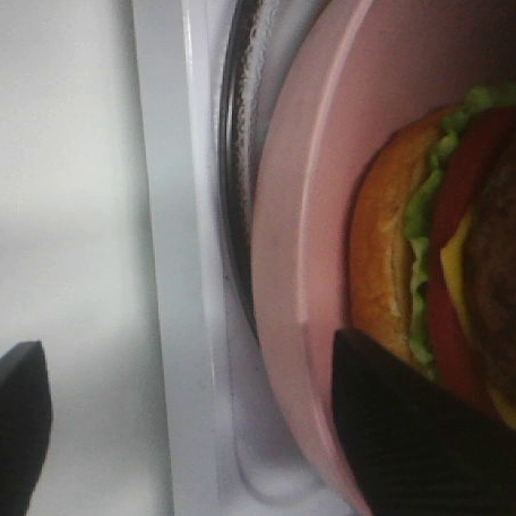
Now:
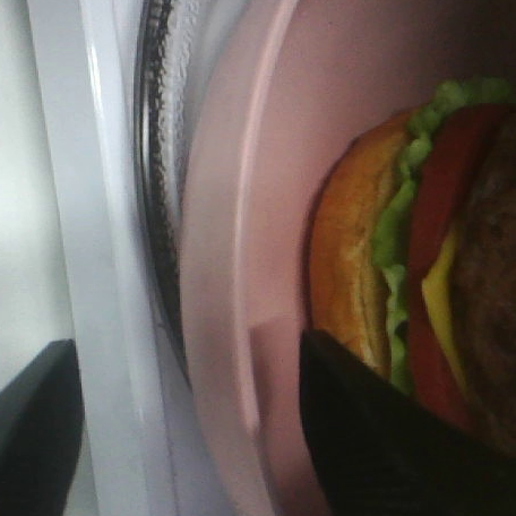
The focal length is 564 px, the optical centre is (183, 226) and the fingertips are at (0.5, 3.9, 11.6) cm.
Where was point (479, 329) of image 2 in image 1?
[483, 288]
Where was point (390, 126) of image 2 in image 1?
[426, 123]
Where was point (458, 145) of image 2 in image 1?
[479, 141]
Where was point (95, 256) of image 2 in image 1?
[180, 219]
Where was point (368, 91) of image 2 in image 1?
[408, 92]
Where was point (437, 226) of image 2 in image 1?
[457, 207]
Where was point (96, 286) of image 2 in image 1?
[179, 243]
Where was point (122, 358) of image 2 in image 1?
[199, 298]
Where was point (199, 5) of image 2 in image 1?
[275, 21]
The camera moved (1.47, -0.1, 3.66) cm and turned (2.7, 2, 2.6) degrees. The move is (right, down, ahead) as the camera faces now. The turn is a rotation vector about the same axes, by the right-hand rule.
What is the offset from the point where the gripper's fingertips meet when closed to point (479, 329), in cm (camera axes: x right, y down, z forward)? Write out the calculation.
In image 1: (483, 288)
Lens distortion: small
Without the rotation = (483, 288) rotated by (-2.7, -2, -2.6) degrees = (463, 301)
Disparity in y = 301 − 329 = -28 px
Pixels from centre = 301 − 226 = 75 px
Depth = (focal length × move down − pixels from centre × move ahead) ÷ disparity = (564 × (-0.1) − 75 × 3.66) ÷ (-28) = (-56.4 − 274.5) ÷ (-28) = -330.9 ÷ (-28) = 11.8 cm
Right of the camera = (x − centre x) × depth ÷ focal length = (479 − 183) × 11.8 ÷ 564 = 6.2 cm
Down from the camera = (y − centre y) × depth ÷ focal length = (329 − 226) × 11.8 ÷ 564 = 2.2 cm
From the fingertips = (right, down, depth) − fingertips = (6.2, 2.2, 11.8) − (0.5, 3.9, 11.6) = (5.7, -1.7, 0.2) cm
Between the fingers? no
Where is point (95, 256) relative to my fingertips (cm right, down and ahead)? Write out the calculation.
In image 1: (180, 219)
Lens distortion: small
Without the rotation = (180, 219) rotated by (-2.7, -2, -2.6) degrees = (161, 246)
Disparity in x = 161 − 95 = 66 px
Pixels from centre = 161 − 183 = -22 px
Depth = (focal length × move right − pixels from centre × move ahead) ÷ disparity = (564 × 1.47 − (-22) × 3.66) ÷ 66 = (829.08 − (-80.52)) ÷ 66 = 909.6 ÷ 66 = 13.8 cm
Right of the camera = (x − centre x) × depth ÷ focal length = (95 − 183) × 13.8 ÷ 564 = -2.2 cm
Down from the camera = (y − centre y) × depth ÷ focal length = (256 − 226) × 13.8 ÷ 564 = 0.7 cm
From the fingertips = (right, down, depth) − fingertips = (-2.2, 0.7, 13.8) − (0.5, 3.9, 11.6) = (-2.7, -3.2, 2.2) cm
Between the fingers? no
